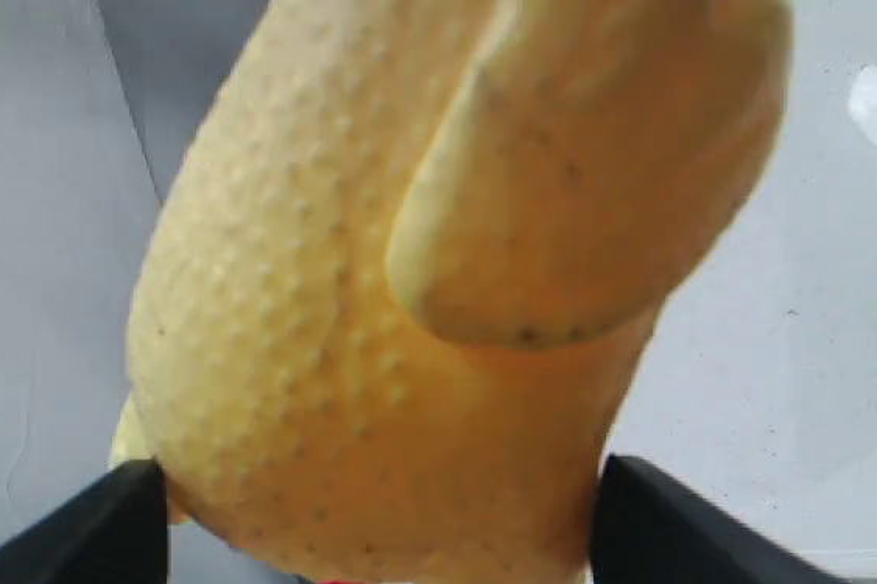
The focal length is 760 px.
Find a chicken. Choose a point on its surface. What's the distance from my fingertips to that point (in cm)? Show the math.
Where the fingertips would meet: pixel (386, 543), depth: about 12.0 cm
Chicken: pixel (438, 214), depth: about 8.2 cm
Forward = object depth - fingertip depth = 8.2 - 12.0 = -3.8 cm
Right of the fingertips: about 0.5 cm
Down from the fingertips: about -4.5 cm
Distance = sqrt(forward^2 + right^2 + down^2) = sqrt((-3.8)^2 + 0.5^2 + (-4.5)^2) = 5.9 cm
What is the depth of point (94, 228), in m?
0.656
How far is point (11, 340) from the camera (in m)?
0.632
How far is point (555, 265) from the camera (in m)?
0.084
